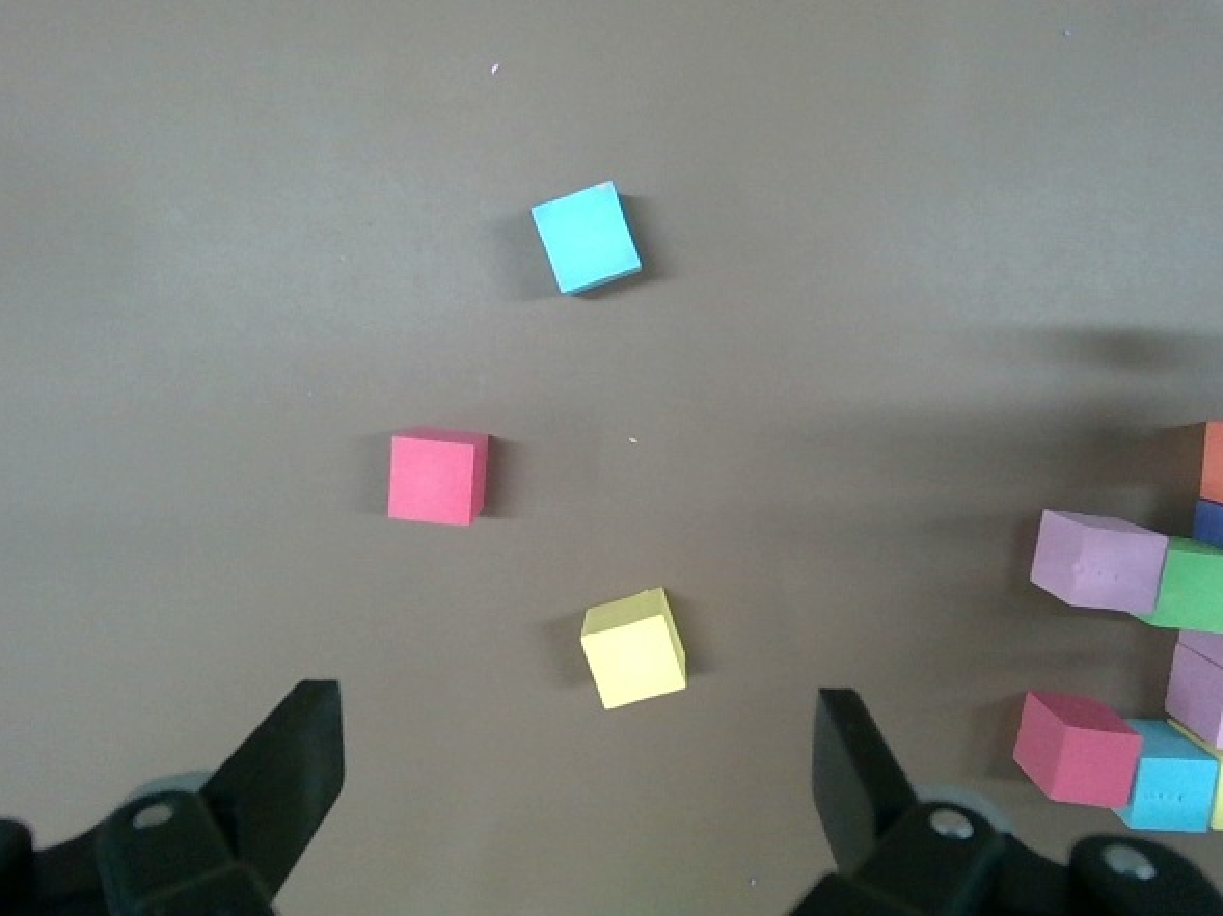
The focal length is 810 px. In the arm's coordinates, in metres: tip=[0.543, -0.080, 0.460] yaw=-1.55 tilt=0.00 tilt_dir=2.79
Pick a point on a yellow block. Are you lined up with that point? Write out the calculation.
Yellow block: at (630, 636)
Where the gripper would land: (618, 451)
Error right in the image ≈ 0.007 m
Error up in the image ≈ -0.127 m
Image right, in the arm's axes = (cos(yaw), sin(yaw)) = (cos(-1.55), sin(-1.55)) = (0.021, -1.000)
Image up, in the arm's axes = (-sin(yaw), cos(yaw)) = (1.000, 0.021)
Move = error right × image right + error up × image up = 0.007 × (0.021, -1.000) + (-0.127) × (1.000, 0.021) = (-0.127, -0.010) m
Goal = tip + move = (0.543, -0.080) + (-0.127, -0.010) = (0.416, -0.090) m
Length of the move = √((-0.127)² + (-0.010)²) = 0.127 m
Lined up (within 0.02 m)? 0.127 ≥ 0.02, so no
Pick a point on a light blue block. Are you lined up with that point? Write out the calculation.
Light blue block: at (584, 229)
Where the gripper would land: (618, 451)
Error right in the image ≈ -0.019 m
Error up in the image ≈ 0.161 m
Image right, in the arm's axes = (cos(yaw), sin(yaw)) = (cos(-1.55), sin(-1.55)) = (0.021, -1.000)
Image up, in the arm's axes = (-sin(yaw), cos(yaw)) = (1.000, 0.021)
Move = error right × image right + error up × image up = -0.019 × (0.021, -1.000) + 0.161 × (1.000, 0.021) = (0.161, 0.022) m
Goal = tip + move = (0.543, -0.080) + (0.161, 0.022) = (0.704, -0.058) m
Length of the move = √(0.161² + 0.022²) = 0.162 m
Lined up (within 0.02 m)? 0.162 ≥ 0.02, so no
